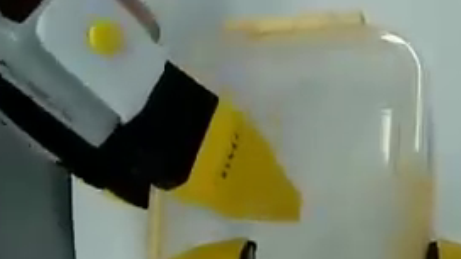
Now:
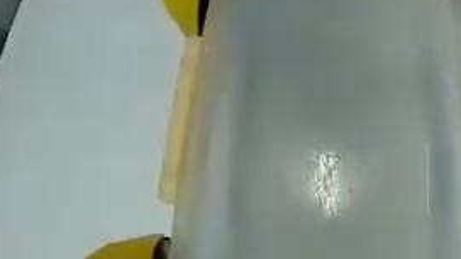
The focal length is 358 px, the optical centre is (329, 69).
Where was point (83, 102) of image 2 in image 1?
out of view
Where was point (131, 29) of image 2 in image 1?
out of view
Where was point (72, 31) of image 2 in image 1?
out of view
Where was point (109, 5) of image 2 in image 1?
out of view
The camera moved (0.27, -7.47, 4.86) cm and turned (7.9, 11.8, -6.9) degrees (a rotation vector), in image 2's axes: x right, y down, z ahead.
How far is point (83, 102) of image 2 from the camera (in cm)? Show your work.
Match in image 1: out of view, so can't triangulate
Depth: about 19.8 cm
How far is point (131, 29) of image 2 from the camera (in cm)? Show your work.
Match in image 1: out of view, so can't triangulate
Depth: about 22.1 cm
